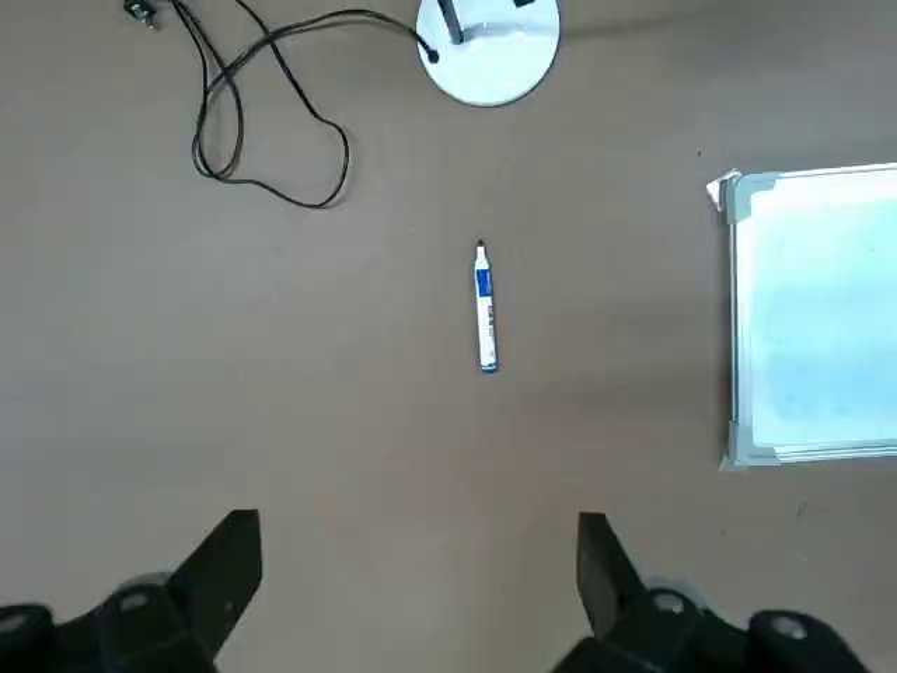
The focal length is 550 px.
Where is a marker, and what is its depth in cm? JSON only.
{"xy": [487, 310], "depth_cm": 56.0}
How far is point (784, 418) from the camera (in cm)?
55.8
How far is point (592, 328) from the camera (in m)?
0.567
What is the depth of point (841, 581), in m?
0.588
